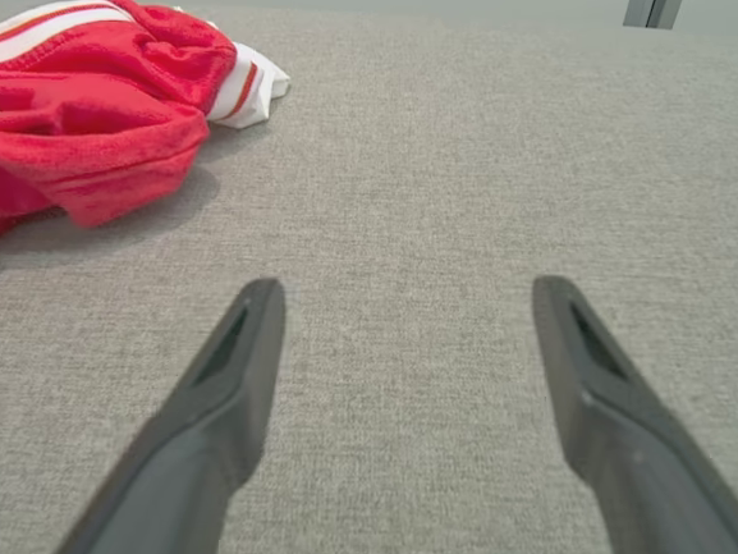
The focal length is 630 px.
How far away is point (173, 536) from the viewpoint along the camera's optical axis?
0.230 feet

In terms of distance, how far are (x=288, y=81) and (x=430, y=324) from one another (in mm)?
151

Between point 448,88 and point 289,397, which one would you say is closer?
point 289,397

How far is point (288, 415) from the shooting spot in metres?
0.176

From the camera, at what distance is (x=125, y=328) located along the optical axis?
7.64 inches

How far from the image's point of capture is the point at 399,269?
209 millimetres

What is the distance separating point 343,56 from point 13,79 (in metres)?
0.161

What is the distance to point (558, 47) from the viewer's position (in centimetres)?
32.5

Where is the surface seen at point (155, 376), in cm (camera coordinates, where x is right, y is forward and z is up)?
(-5.9, 18.3, -2.7)

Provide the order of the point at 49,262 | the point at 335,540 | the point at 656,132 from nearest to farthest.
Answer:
the point at 335,540
the point at 49,262
the point at 656,132

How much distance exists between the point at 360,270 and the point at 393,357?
3.5 cm

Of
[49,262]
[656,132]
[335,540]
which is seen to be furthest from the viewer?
[656,132]

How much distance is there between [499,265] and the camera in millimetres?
209

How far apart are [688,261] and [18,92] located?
232 mm

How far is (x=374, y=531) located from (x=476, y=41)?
0.266m

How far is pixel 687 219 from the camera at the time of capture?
225mm

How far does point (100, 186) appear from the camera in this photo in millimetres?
198

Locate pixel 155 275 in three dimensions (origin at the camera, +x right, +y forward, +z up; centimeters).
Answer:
(-6.8, 20.7, 0.1)

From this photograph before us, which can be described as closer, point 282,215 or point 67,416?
point 67,416

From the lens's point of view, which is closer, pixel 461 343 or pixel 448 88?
pixel 461 343

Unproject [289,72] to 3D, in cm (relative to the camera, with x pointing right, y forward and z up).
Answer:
(-3.9, 30.6, 10.1)

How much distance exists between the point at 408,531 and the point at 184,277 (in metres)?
0.104

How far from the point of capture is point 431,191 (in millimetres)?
236
